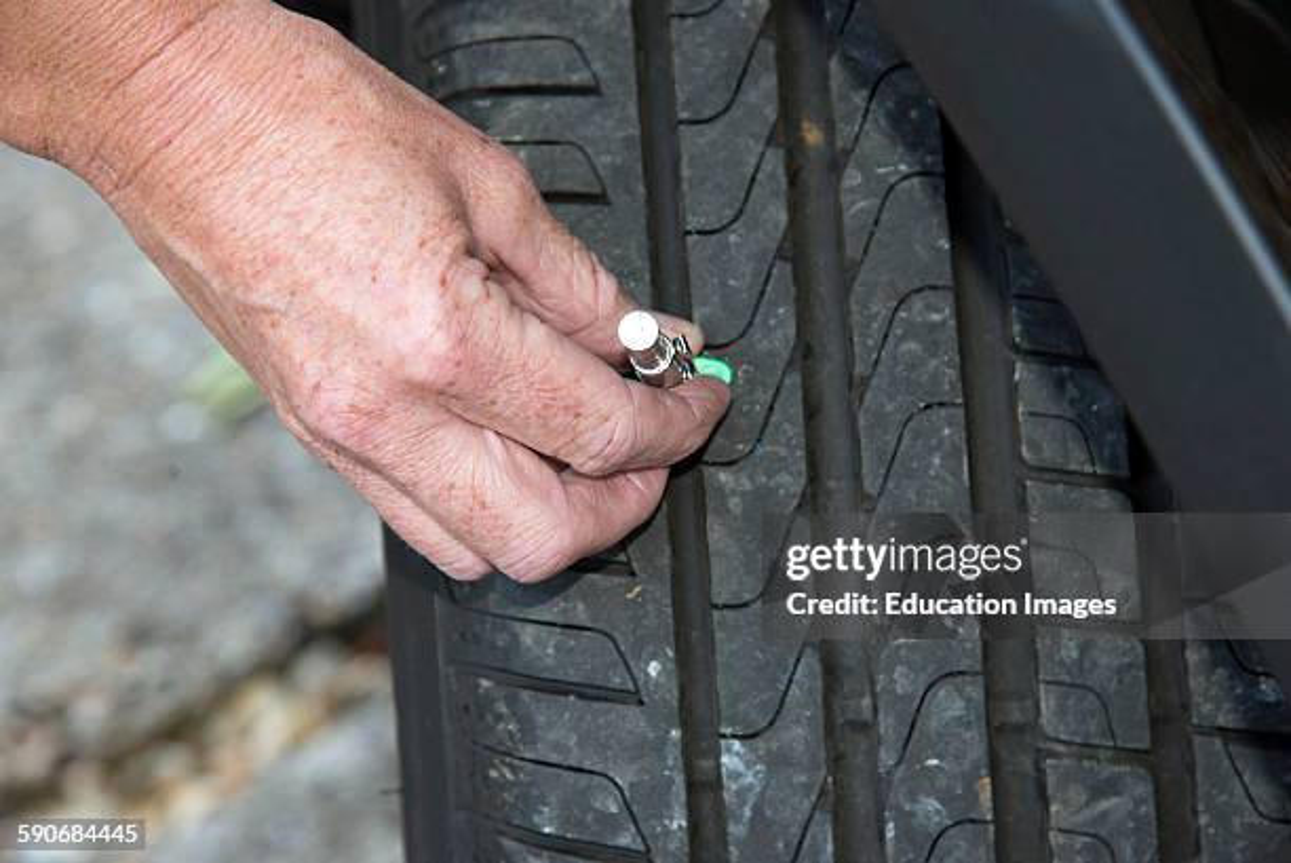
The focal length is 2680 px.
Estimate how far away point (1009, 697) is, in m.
0.64
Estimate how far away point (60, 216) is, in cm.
106.2
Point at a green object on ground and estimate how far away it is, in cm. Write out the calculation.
Pixel: (224, 389)
Edges: (197, 368), (254, 412)
Apparent size = sqrt((254 - 197)^2 + (412 - 368)^2) = 72 px
Actual size ≈ 2.7 cm
Distance = focal length * actual size / apparent size = 2680 * 2.7 / 72 = 100.5 cm
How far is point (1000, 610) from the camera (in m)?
0.64
